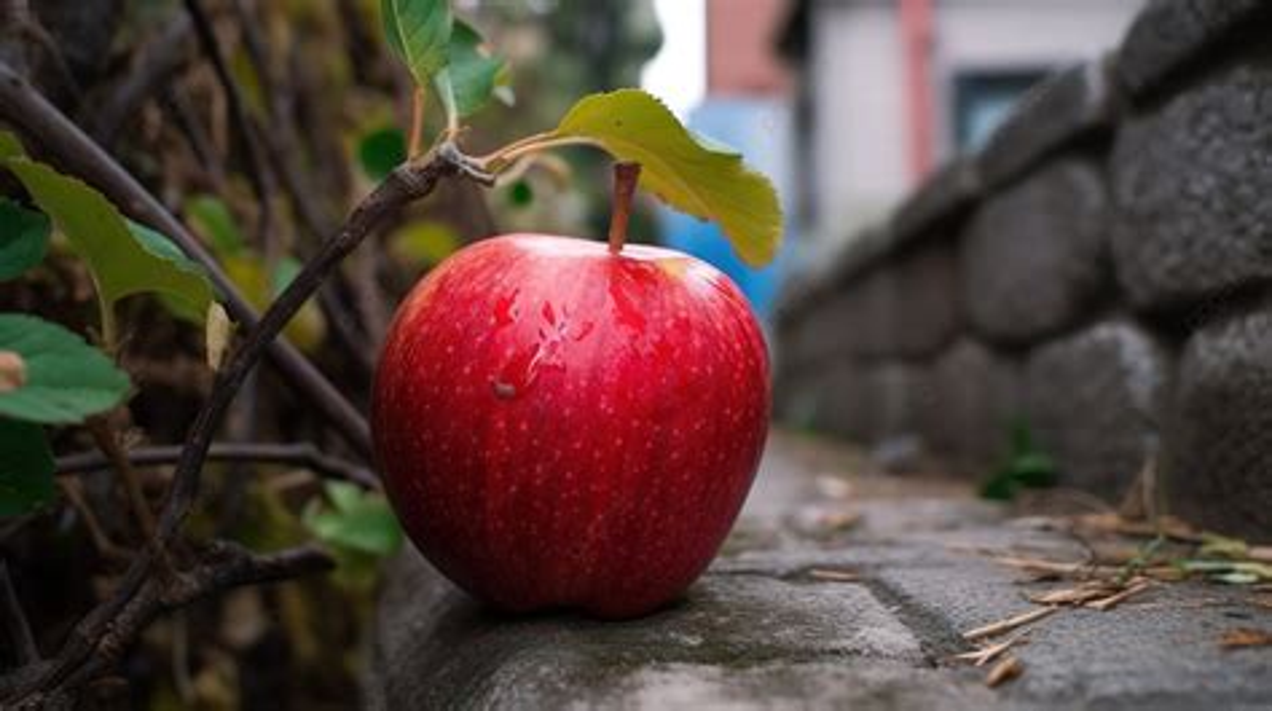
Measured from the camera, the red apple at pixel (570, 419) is 14in away.
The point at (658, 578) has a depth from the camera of 15in.
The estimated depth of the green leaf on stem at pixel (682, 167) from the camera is 15in.
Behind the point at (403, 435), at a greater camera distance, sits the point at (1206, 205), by 5in.
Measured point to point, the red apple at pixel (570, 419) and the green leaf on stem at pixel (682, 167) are 2in apart.
